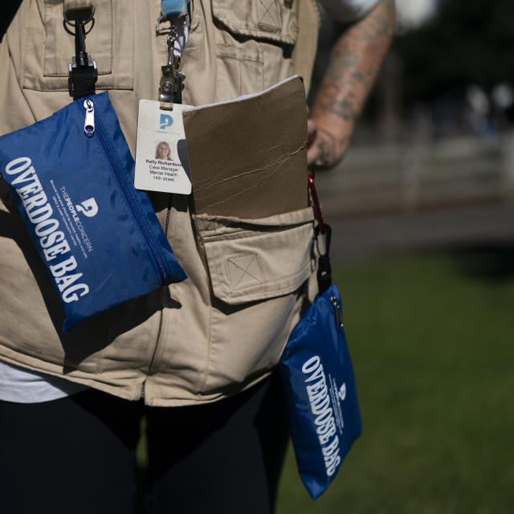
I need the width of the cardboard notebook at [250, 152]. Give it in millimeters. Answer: Something like 137 millimeters.
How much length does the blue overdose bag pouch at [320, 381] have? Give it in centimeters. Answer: Estimated 31.9 centimeters.
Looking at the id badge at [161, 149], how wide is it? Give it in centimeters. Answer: Around 4.6 centimeters, I'd say.
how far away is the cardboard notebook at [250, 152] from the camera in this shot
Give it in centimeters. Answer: The camera is 98.7 centimeters from the cardboard notebook at [250, 152].
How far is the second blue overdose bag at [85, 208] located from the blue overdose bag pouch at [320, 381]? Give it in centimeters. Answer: Around 29.5 centimeters, point to point.
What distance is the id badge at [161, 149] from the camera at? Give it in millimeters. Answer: Looks like 961 millimeters.
